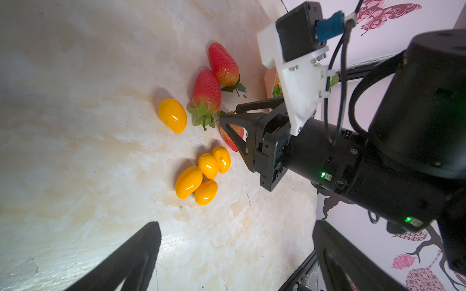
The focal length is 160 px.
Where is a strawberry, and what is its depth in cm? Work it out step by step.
Position in the image: (206, 99)
Endpoints: (199, 124), (212, 72)
Span in pixels = √((212 − 199)² + (124 − 72)²) = 54 px
True span ≈ 7.2 cm
Depth = focal length × true span / span in pixels = 160 × 7.2 / 54 = 21.3 cm
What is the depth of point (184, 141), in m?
0.211
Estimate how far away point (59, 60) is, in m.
0.125
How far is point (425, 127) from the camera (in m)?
0.090
